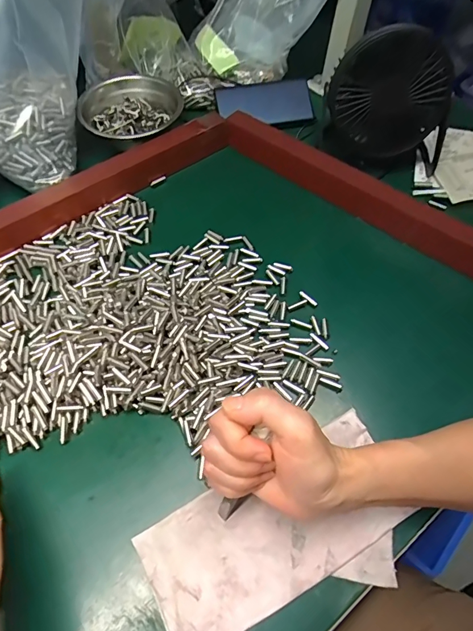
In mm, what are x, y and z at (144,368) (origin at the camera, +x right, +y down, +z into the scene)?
(-79, 46, 351)

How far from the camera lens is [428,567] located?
832mm

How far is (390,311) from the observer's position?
1.782ft

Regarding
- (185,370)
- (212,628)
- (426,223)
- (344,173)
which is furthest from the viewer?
(344,173)

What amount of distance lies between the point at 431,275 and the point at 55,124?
44.1cm

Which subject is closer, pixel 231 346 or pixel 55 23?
pixel 231 346

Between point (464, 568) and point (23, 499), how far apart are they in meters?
0.858

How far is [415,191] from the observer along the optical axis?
485 mm

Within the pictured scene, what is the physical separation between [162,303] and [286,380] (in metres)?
0.138

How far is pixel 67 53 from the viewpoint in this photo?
0.460 meters

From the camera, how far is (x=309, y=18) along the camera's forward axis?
0.501m

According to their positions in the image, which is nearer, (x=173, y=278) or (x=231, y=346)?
(x=231, y=346)

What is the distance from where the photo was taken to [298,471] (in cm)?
23.8

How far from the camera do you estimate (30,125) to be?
42.8cm

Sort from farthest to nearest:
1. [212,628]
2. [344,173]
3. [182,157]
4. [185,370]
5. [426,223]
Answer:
[182,157], [344,173], [426,223], [185,370], [212,628]

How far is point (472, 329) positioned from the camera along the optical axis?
0.480 metres

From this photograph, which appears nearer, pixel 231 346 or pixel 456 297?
pixel 231 346

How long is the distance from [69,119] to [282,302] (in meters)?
0.320

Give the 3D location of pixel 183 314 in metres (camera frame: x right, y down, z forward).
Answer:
(-0.050, -0.001, 0.383)

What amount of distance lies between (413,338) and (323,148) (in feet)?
0.911

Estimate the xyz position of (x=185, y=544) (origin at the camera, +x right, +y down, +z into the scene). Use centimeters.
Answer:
(-3.7, 16.4, 29.3)

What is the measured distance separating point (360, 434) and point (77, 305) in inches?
10.90

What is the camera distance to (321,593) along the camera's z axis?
10.96 inches
